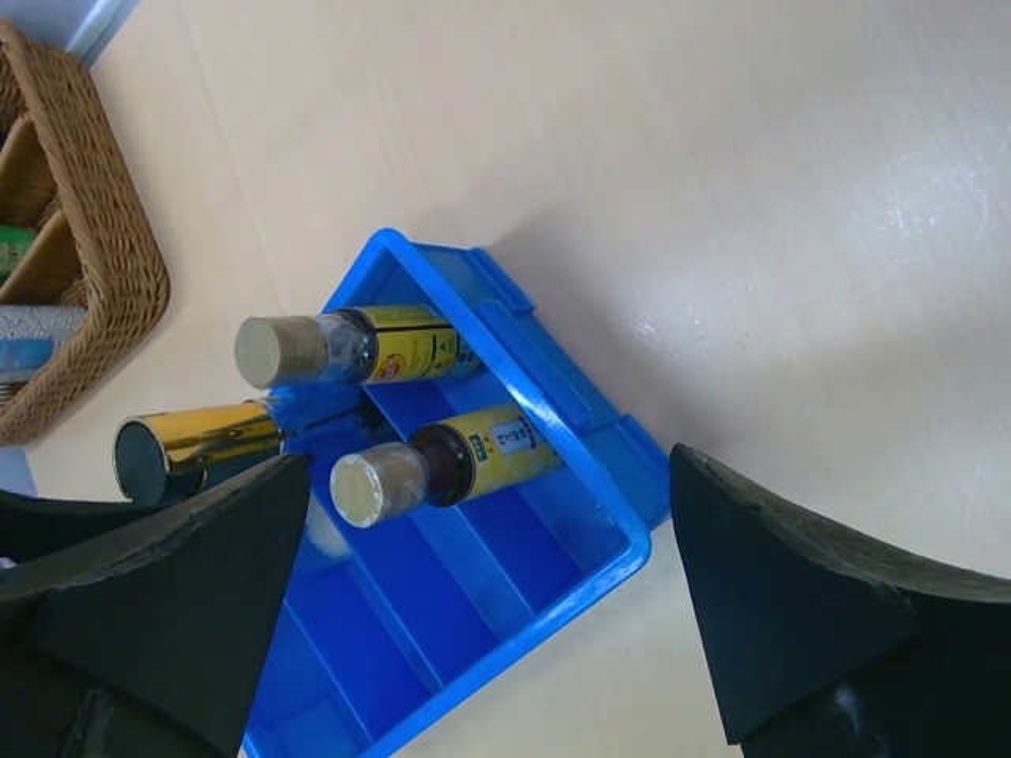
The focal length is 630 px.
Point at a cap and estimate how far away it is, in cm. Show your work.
Position in the image: (381, 482)
Edge pixels: (333, 499), (426, 468)
Span in pixels = sqrt((426 - 333)^2 + (499 - 468)^2) = 98 px
Actual span ≈ 3.6 cm
Depth = focal length * actual span / span in pixels = 630 * 3.6 / 98 = 23.1 cm
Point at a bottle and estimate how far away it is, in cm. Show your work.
Position in the image: (458, 458)
Edge pixels: (428, 425), (455, 504)
Span in pixels = sqrt((455 - 428)^2 + (504 - 425)^2) = 83 px
Actual span ≈ 3.5 cm
Depth = focal length * actual span / span in pixels = 630 * 3.5 / 83 = 26.6 cm
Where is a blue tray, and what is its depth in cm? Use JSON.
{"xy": [444, 592], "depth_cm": 39.2}
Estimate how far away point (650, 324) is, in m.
0.32
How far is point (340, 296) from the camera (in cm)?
32.1
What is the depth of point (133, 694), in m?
0.08
